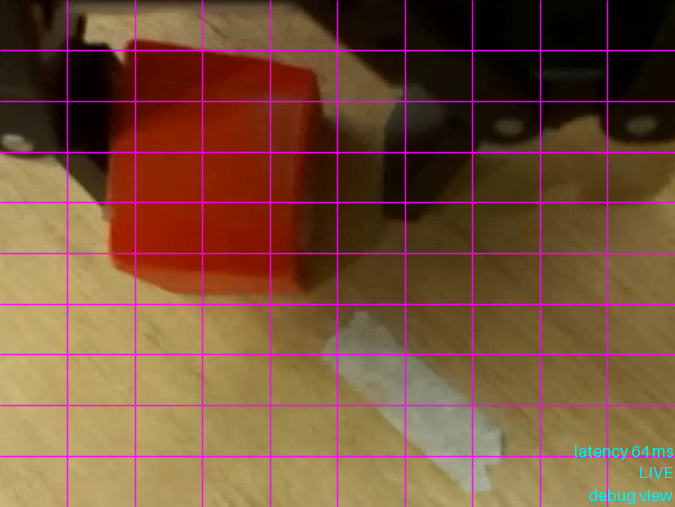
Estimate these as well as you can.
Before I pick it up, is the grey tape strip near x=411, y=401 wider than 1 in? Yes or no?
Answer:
No
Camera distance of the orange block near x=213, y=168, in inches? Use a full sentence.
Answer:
The orange block near x=213, y=168 is at a depth of 5.5 in.
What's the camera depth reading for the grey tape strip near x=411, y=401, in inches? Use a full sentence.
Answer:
Along the camera's viewing axis, the grey tape strip near x=411, y=401 is 6.0 in out.
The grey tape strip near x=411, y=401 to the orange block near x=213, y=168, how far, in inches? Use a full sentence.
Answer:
The orange block near x=213, y=168 lies at a distance from the grey tape strip near x=411, y=401 of about 2.3 in.
